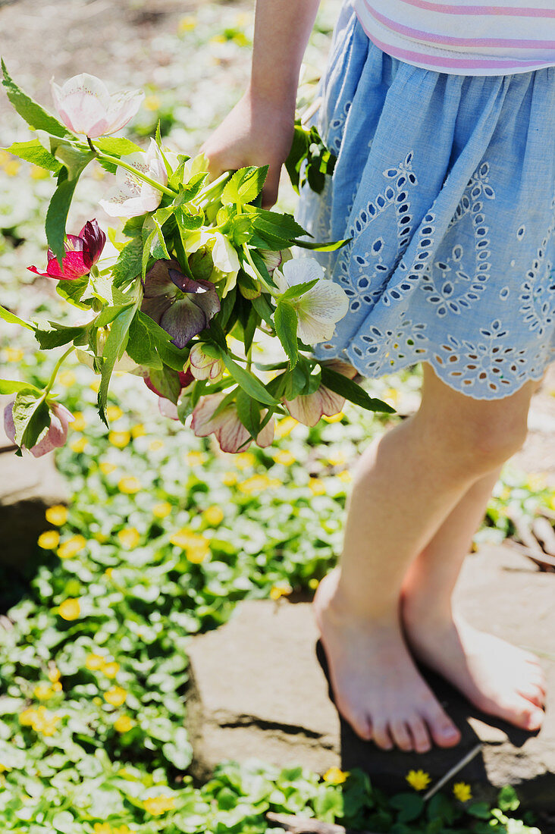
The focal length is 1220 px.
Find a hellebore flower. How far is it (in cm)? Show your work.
Location: (93, 105)
Opposite edges: (53, 98), (136, 111)
Apparent span = √((136 - 53)² + (111 - 98)²) = 84 px
Actual span ≈ 6.3 cm
Distance = focal length × actual span / apparent span = 1220 × 6.3 / 84 = 91.5 cm
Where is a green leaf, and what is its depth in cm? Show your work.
Location: (114, 352)
Opposite edges: (102, 422), (139, 295)
Apparent span = √((139 - 102)² + (422 - 295)²) = 132 px
Actual span ≈ 9.5 cm
Distance = focal length × actual span / apparent span = 1220 × 9.5 / 132 = 87.8 cm
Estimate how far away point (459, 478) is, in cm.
120.1
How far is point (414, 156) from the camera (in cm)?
104.6
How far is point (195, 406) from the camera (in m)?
1.048
